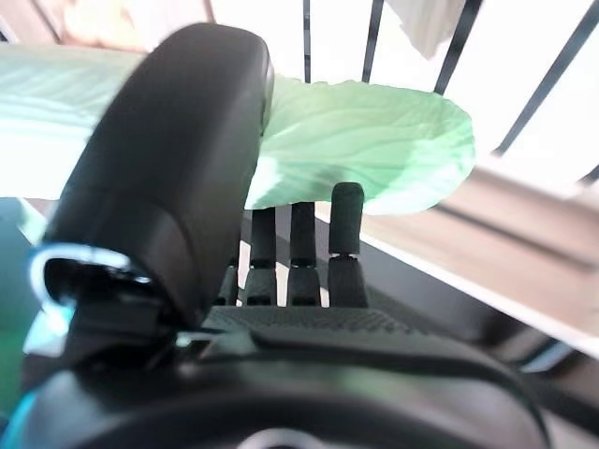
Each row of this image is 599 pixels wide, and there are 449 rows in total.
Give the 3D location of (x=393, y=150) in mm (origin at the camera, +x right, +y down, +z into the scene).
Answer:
(57, -37, 137)

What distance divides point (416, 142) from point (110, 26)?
47.7 cm

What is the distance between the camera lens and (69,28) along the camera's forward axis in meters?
0.467

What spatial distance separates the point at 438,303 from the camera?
0.885ft

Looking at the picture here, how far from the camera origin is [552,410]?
21.9cm

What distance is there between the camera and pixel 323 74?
12.64 inches

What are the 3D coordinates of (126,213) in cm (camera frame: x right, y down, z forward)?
(-2.6, -0.2, 5.0)

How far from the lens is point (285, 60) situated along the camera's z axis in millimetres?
332

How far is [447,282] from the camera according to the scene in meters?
0.252

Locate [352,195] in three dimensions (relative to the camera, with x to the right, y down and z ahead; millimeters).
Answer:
(34, -13, 124)

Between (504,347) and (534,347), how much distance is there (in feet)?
0.082

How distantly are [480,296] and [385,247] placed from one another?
0.085 m

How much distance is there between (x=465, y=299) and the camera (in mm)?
265

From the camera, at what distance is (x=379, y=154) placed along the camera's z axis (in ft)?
0.443

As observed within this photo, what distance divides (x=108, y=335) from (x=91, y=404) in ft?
0.035

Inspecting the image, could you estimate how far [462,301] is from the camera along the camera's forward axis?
26.5 centimetres

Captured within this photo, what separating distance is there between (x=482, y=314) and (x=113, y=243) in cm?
31.1
